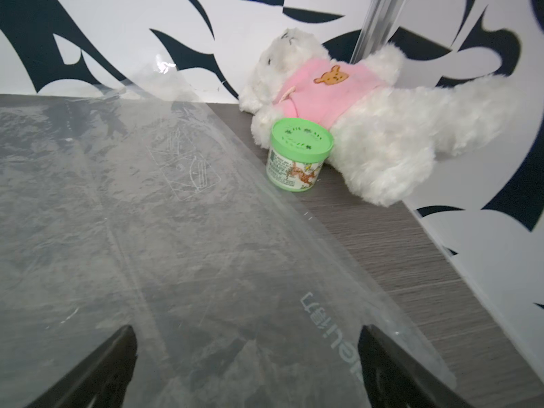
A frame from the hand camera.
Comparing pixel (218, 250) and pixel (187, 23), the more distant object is pixel (187, 23).
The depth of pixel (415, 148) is 8.2 in.
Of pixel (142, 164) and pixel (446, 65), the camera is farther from pixel (446, 65).
